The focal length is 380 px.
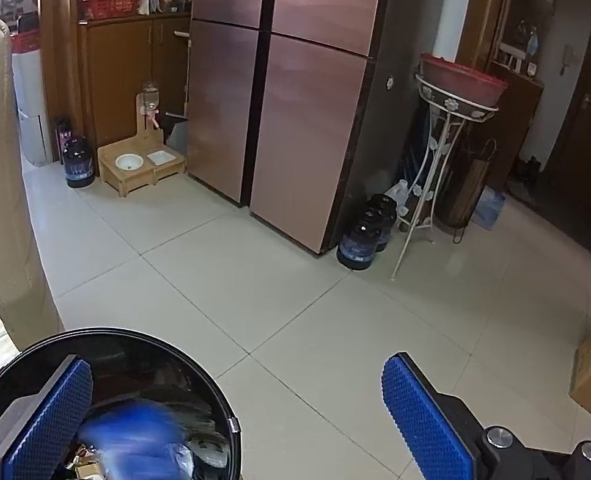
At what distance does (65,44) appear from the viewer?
137.6cm

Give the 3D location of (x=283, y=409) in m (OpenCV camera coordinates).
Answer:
(-0.021, 0.472, 0.983)

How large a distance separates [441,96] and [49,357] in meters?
1.309

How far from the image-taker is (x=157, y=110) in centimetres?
174.4

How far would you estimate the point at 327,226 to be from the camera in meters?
1.422

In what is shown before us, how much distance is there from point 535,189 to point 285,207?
2535 mm

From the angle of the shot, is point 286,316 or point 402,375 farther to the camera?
point 286,316

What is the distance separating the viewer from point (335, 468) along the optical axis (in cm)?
86.7

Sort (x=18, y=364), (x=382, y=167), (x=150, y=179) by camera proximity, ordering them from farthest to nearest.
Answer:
(x=150, y=179) → (x=382, y=167) → (x=18, y=364)

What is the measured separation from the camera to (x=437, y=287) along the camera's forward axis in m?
1.527

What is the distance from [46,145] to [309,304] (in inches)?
67.19

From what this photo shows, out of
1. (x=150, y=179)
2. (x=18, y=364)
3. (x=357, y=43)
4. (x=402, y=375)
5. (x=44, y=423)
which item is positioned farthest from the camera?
(x=150, y=179)

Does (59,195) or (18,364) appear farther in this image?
(59,195)

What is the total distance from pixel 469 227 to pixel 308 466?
1628 mm

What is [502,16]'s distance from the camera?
2067 mm

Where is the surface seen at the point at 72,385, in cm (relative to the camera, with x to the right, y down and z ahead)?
(-6.1, 4.0, 8.5)

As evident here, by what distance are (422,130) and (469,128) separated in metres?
0.254

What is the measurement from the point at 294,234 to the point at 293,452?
34.24 inches

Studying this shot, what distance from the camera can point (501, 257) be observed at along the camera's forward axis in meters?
1.849

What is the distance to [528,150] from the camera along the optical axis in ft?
9.862

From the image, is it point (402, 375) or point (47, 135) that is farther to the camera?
point (47, 135)

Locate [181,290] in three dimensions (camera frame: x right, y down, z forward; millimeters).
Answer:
(-391, 174, 1256)

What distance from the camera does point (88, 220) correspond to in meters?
1.453
